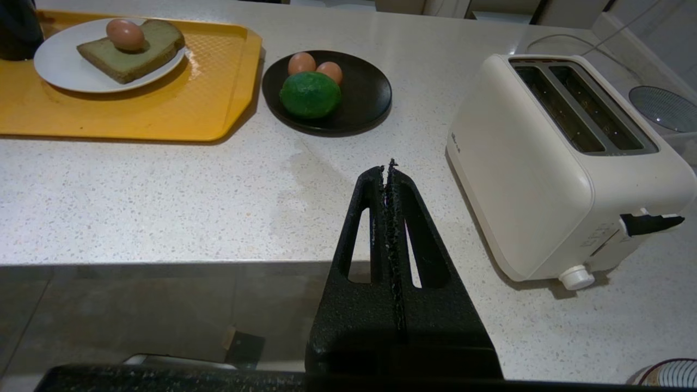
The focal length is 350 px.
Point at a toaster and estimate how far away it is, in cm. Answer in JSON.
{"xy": [556, 157], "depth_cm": 30.3}
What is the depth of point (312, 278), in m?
0.40
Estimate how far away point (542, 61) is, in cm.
39.1
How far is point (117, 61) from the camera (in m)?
0.51
